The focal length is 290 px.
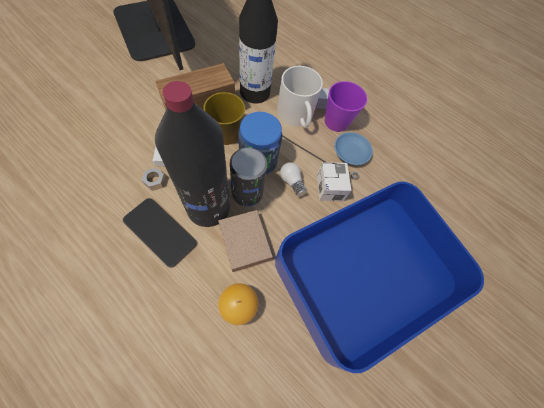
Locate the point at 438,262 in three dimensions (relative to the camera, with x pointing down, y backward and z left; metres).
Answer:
(0.118, -0.587, -0.337)

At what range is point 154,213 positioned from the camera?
0.57 m

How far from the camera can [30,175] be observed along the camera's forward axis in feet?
1.92

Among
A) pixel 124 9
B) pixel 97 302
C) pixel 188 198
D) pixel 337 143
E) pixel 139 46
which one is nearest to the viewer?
pixel 188 198

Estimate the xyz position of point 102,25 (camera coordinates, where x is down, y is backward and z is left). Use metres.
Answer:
(-0.481, -0.779, 0.457)

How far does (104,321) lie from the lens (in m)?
0.49

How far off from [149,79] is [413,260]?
73.5 cm

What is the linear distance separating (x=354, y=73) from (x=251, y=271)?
0.61 meters

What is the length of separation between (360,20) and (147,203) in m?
0.83

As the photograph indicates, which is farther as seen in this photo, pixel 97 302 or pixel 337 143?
pixel 337 143

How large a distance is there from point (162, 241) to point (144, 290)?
0.304 feet

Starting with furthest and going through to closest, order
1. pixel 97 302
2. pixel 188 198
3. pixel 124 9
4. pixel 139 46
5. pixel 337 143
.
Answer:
pixel 124 9, pixel 139 46, pixel 337 143, pixel 97 302, pixel 188 198

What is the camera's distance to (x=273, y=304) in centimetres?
52.7

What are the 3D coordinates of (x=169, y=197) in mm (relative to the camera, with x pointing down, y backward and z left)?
(-13, -594, 210)

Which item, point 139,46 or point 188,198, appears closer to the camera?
point 188,198

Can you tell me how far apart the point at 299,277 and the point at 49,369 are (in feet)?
1.41

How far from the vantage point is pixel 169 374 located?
1.537 ft

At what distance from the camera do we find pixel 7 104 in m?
0.65

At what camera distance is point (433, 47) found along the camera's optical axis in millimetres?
868

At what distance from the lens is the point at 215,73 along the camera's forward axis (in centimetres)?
61.6

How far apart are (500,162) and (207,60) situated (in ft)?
2.57

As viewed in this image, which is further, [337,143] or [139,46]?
[139,46]

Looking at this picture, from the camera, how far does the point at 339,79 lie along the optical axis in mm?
777
